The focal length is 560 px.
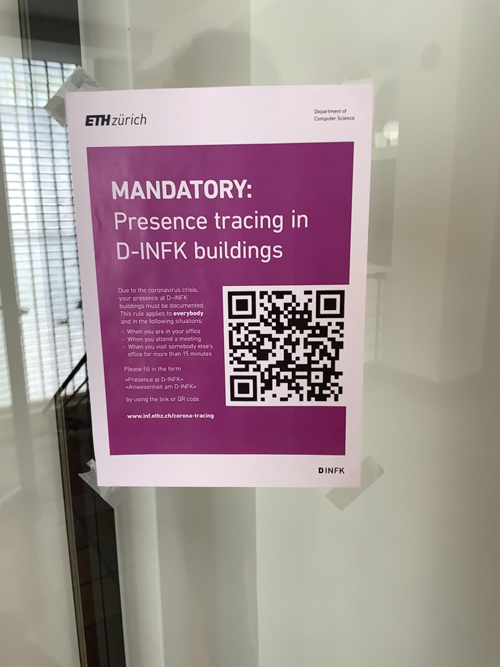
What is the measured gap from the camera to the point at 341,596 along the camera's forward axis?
1075mm

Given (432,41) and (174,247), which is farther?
(432,41)

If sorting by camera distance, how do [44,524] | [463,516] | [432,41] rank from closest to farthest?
[432,41]
[463,516]
[44,524]

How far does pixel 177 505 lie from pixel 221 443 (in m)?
0.58

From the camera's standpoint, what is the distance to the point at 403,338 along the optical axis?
35.6 inches

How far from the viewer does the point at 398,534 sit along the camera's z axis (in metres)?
0.98

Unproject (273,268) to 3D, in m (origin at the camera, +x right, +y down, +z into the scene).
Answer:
(0.02, -0.04, 0.41)

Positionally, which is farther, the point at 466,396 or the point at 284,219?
the point at 466,396

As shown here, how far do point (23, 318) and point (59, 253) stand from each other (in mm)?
259

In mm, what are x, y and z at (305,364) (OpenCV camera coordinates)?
(42, 29, 422)

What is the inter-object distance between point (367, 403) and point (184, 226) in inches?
25.1

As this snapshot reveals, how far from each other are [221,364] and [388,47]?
650 millimetres

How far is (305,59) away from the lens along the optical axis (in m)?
0.92

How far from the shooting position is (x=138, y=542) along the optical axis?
3.14 feet

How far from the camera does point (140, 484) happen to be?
46 cm

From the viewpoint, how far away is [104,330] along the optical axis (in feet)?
1.37

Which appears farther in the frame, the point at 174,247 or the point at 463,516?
the point at 463,516

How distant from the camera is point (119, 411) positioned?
0.44 m

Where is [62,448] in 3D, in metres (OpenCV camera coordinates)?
(-0.32, 0.21, 0.96)

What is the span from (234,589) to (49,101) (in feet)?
3.37

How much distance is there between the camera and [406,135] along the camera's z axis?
84 cm

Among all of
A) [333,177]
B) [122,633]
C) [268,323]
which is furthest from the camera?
[122,633]

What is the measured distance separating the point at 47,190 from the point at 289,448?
68cm
